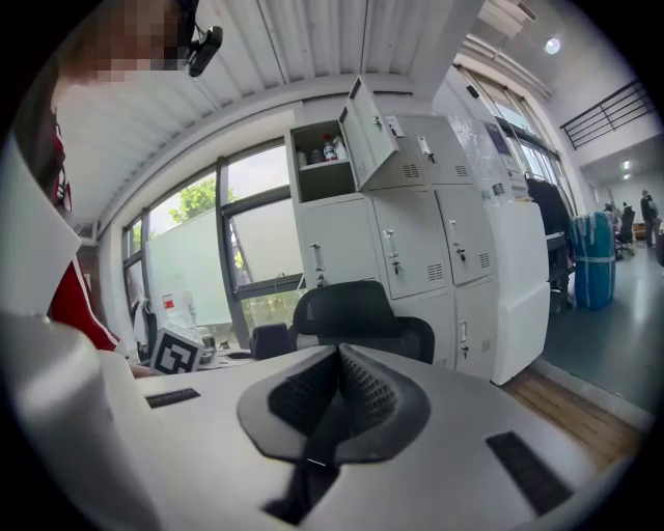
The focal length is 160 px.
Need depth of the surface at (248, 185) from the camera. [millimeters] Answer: 1412 mm
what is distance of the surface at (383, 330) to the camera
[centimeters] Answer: 42.5 cm
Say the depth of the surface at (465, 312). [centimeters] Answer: 57.5 cm
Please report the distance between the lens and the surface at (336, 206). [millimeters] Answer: 597 mm
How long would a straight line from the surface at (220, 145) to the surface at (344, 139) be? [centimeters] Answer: 153.9 cm
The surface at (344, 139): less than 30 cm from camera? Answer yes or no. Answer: No
